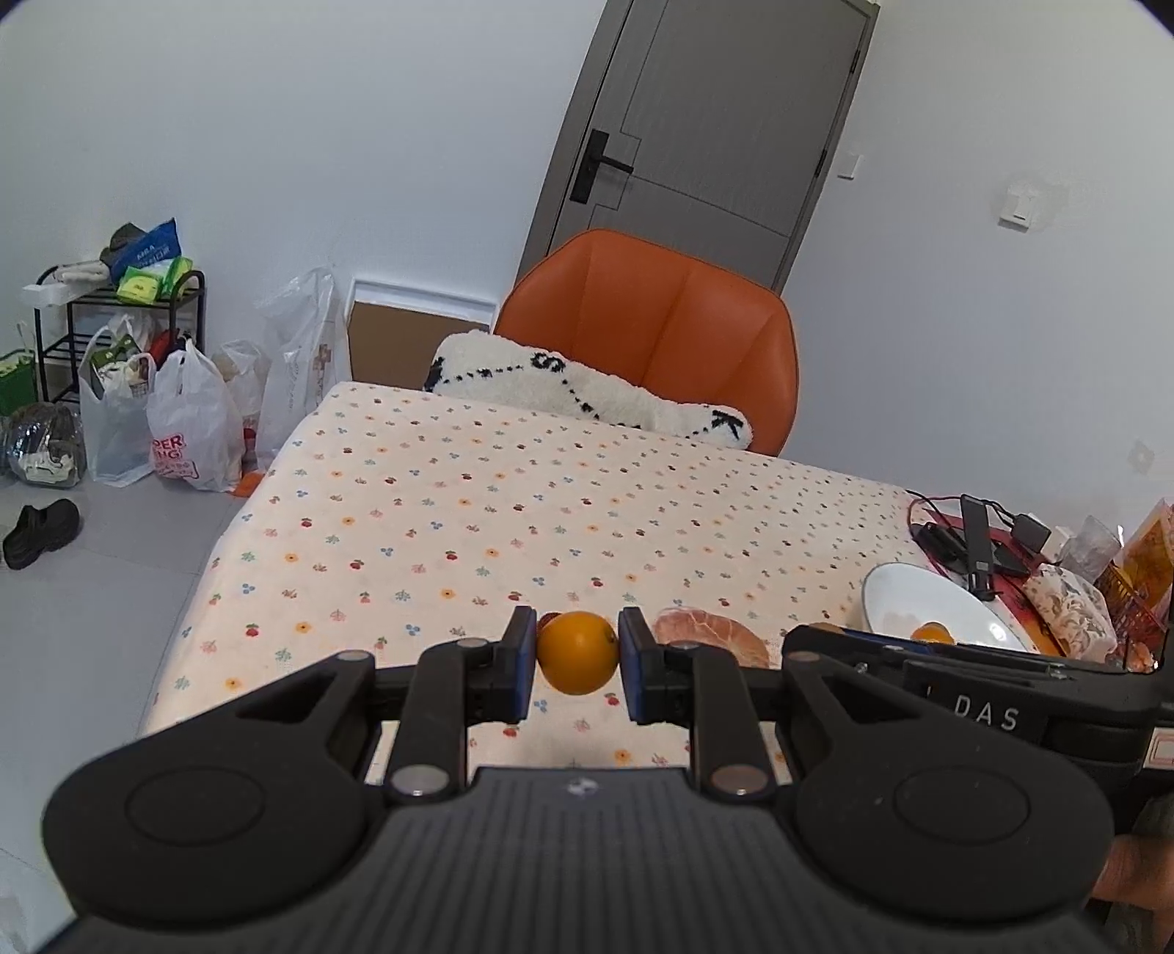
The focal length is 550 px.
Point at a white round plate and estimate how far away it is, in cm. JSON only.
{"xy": [902, 597], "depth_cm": 37.5}
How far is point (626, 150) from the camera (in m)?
1.40
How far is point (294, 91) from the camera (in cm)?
109.3
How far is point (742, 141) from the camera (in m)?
1.43
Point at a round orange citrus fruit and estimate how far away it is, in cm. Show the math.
Position in the image: (577, 643)
Endpoints: (577, 611), (577, 694)
Span in the image = 694 − 611 = 83 px
True span ≈ 2.2 cm
Depth = focal length × true span ÷ span in the image = 550 × 2.2 ÷ 83 = 14.6 cm
